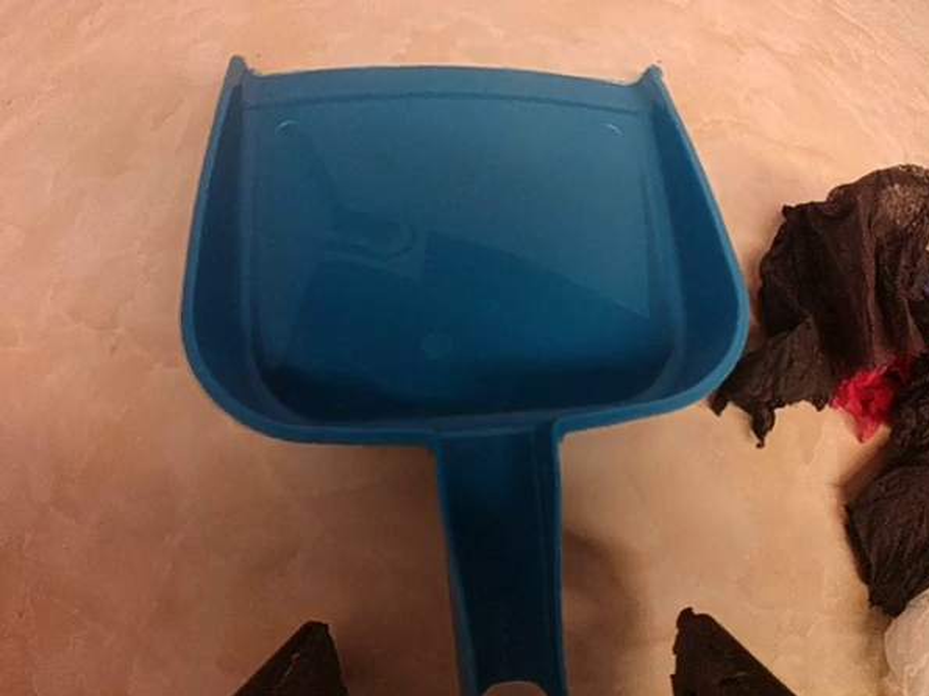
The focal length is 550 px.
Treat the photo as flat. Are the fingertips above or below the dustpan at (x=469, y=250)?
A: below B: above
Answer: A
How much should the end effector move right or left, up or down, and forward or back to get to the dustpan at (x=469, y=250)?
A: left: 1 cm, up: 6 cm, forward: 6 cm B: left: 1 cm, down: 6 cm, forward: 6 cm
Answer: A
